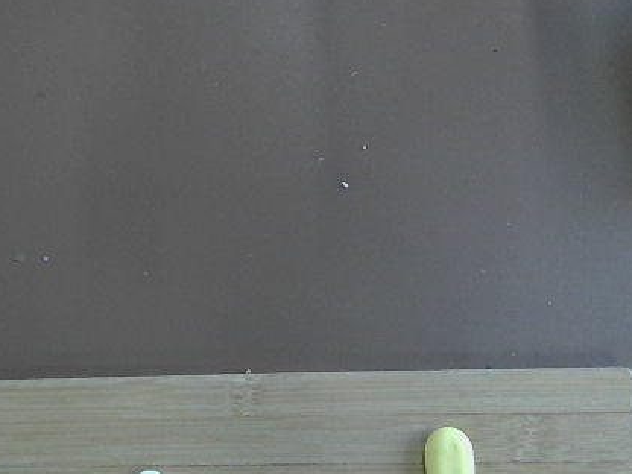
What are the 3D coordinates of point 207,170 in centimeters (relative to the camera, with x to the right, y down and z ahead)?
(-6.0, -3.6, 38.1)

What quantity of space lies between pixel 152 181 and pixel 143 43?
0.082m

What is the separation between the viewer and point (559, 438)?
34.5 centimetres

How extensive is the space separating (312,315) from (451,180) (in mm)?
104

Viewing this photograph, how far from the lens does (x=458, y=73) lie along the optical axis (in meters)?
0.392

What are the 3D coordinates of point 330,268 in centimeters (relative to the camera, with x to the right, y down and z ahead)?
(0.7, 1.6, 37.3)

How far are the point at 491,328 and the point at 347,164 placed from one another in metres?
0.113

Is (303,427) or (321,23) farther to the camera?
(321,23)

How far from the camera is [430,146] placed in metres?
0.385

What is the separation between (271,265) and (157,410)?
0.307 feet

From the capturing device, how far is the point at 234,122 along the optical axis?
0.385m

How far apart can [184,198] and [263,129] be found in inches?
2.27

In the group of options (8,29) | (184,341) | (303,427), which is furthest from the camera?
(8,29)

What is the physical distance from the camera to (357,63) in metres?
0.392

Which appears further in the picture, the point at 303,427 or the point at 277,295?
the point at 277,295

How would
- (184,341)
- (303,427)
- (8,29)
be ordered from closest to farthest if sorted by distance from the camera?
(303,427) < (184,341) < (8,29)

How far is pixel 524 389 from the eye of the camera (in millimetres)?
349

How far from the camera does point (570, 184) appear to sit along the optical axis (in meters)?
0.383

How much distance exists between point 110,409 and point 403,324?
154 millimetres

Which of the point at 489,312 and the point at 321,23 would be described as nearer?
the point at 489,312

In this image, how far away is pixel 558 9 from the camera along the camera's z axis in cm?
39.9

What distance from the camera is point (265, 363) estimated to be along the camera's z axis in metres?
0.364

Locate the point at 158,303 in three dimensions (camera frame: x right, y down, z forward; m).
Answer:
(-0.083, 0.035, 0.368)
